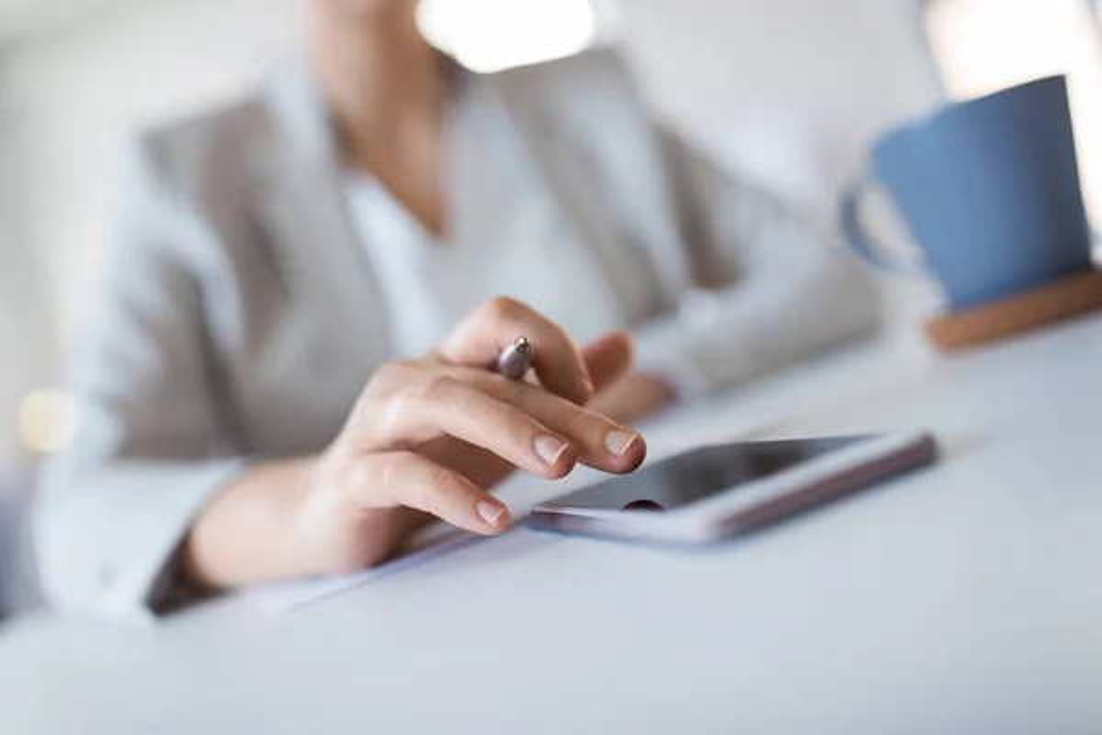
> Before the grasp: does the blue mug fit within a 20 centimeters grip aperture?
yes
> Estimate the distance that separates the sheet of paper at (452, 537) and the grey blazer at (314, 324). Use cm. Leave out the unit.
36.4
